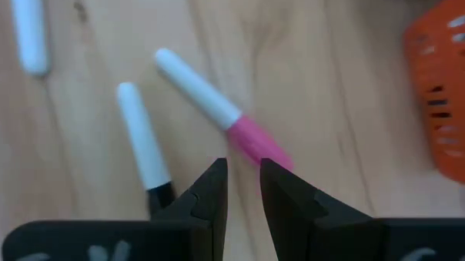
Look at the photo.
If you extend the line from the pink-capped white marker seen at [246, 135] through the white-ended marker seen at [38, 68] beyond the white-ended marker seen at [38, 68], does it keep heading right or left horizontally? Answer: left
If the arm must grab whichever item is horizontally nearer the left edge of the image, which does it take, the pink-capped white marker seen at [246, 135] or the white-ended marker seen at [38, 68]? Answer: the white-ended marker
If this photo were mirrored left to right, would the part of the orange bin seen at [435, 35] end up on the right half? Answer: no
